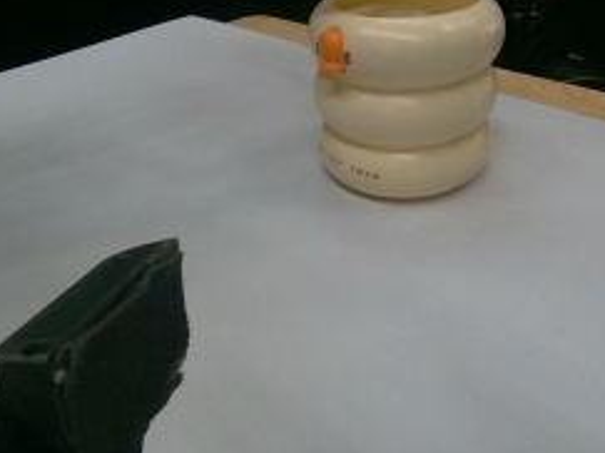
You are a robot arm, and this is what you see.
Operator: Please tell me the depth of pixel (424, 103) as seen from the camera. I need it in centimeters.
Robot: 26.5
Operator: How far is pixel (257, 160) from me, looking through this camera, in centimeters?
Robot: 35.9
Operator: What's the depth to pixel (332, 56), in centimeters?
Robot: 26.2
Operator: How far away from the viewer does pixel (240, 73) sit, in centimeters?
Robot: 49.1
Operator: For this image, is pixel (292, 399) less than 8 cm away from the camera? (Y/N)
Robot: N
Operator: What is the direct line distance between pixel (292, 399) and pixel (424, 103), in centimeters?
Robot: 15.4
